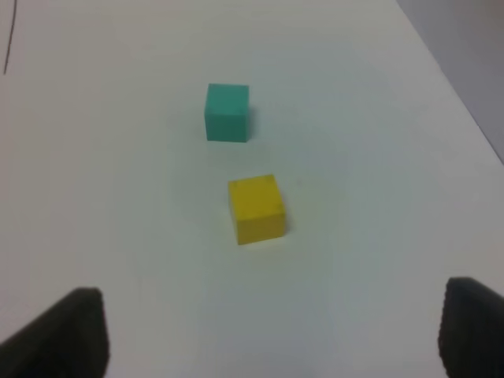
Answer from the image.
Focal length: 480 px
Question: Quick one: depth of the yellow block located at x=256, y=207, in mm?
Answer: The yellow block located at x=256, y=207 appears at a camera distance of 397 millimeters.

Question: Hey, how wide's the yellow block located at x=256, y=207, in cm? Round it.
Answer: From the image, the width of the yellow block located at x=256, y=207 is estimated at 4 centimeters.

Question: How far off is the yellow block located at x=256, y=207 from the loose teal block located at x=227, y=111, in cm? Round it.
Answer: Taking depth into account, the loose teal block located at x=227, y=111 and the yellow block located at x=256, y=207 are 12 centimeters apart.

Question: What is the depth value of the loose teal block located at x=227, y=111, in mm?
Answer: The range from the camera to the loose teal block located at x=227, y=111 is 471 millimeters.

